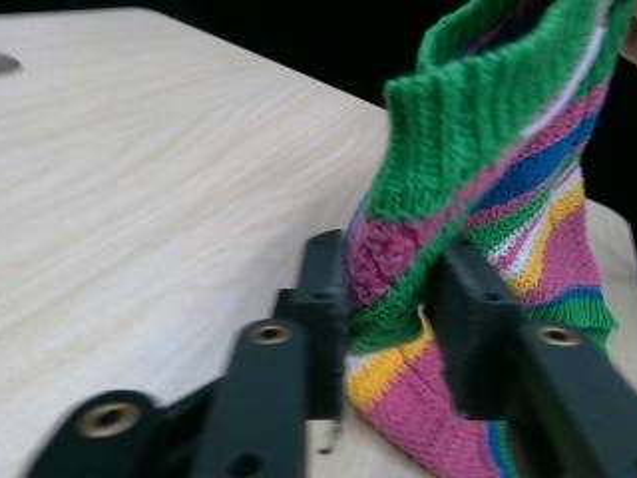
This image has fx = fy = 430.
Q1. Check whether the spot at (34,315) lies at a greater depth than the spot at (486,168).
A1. Yes.

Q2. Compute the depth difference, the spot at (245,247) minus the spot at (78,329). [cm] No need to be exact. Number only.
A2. 6

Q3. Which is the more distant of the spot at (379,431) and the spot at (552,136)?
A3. spot at (379,431)

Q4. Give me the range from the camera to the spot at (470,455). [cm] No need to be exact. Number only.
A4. 17

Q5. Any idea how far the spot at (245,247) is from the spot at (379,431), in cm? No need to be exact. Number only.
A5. 12

